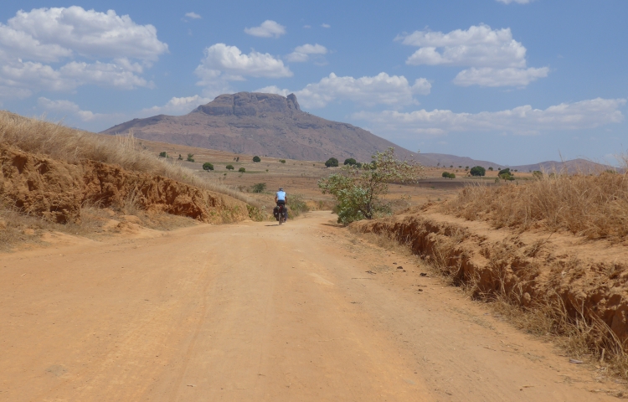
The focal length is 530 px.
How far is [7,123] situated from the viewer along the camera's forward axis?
12.8 metres

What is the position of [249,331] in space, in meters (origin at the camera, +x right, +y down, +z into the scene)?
(-0.77, 1.55, 6.25)

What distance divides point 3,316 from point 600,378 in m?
6.49

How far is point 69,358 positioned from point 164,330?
1.27 metres

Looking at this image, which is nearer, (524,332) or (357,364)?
(357,364)

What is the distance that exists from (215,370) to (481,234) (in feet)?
23.5

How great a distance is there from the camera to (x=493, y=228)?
36.0 feet

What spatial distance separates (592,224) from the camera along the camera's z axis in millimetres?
7988

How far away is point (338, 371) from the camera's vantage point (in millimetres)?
5277

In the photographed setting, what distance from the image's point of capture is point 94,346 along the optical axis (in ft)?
17.6

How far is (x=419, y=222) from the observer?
14.8m

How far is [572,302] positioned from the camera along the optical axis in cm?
665

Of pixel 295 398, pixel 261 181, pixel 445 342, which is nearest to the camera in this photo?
pixel 295 398

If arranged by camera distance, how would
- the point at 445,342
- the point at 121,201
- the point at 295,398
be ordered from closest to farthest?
1. the point at 295,398
2. the point at 445,342
3. the point at 121,201

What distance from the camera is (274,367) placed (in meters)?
5.21

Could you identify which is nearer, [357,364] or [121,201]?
[357,364]

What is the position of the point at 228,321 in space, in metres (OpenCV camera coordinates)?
(-1.08, 1.51, 6.63)

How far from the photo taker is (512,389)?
5176 mm

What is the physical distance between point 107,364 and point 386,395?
2.62m

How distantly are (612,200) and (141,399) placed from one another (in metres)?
7.46

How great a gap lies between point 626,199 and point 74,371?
26.0 feet

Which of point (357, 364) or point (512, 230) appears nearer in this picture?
point (357, 364)

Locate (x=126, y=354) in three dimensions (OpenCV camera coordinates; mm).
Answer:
(-1874, 1532, 5250)
